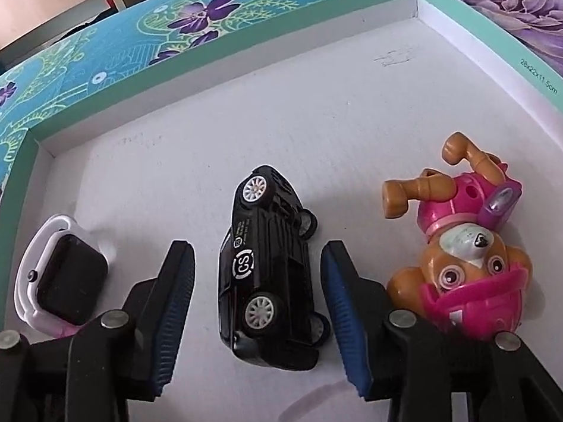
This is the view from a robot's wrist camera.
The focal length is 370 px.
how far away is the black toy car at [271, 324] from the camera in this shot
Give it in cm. Roughly 9.3 cm
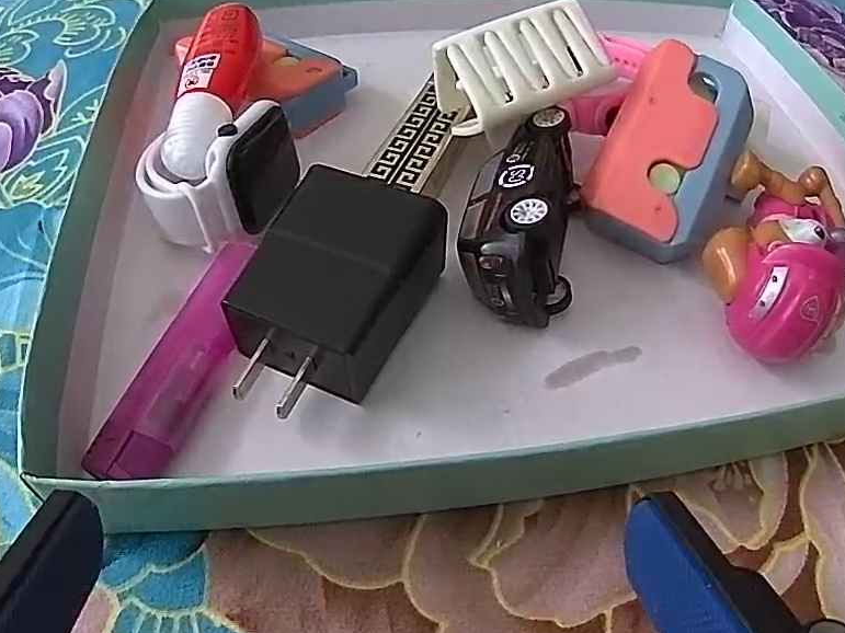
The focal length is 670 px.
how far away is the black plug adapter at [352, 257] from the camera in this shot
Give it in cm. Roughly 16.5 cm
